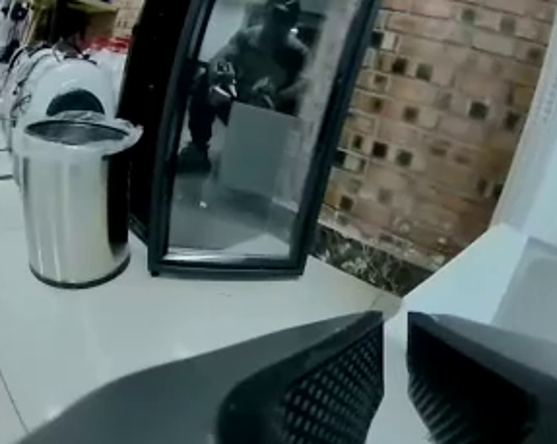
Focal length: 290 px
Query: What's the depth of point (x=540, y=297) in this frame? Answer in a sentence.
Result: In camera coordinates, point (x=540, y=297) has a depth of 291 millimeters.
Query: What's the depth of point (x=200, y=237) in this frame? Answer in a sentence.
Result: In camera coordinates, point (x=200, y=237) has a depth of 741 millimeters.
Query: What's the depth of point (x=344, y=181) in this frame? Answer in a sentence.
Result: In camera coordinates, point (x=344, y=181) has a depth of 839 millimeters.
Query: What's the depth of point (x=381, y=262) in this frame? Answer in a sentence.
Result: In camera coordinates, point (x=381, y=262) has a depth of 805 millimeters.
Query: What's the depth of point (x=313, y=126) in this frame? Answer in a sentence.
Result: In camera coordinates, point (x=313, y=126) has a depth of 666 millimeters.
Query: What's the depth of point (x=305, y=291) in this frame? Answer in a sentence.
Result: In camera coordinates, point (x=305, y=291) has a depth of 779 millimeters.
